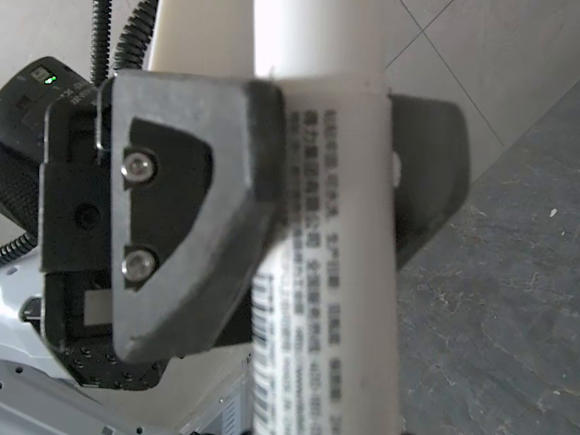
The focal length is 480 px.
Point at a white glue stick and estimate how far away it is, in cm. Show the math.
Position in the image: (327, 361)
Opposite edges: (253, 283), (395, 281)
Size in the image = √((395 - 253)² + (283 - 281)²) = 142 px
Real size ≈ 2.3 cm
Distance from the camera = focal length × real size / size in the image = 480 × 2.3 / 142 = 7.8 cm
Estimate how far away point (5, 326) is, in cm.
27.0
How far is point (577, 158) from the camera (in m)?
0.545
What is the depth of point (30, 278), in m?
0.264
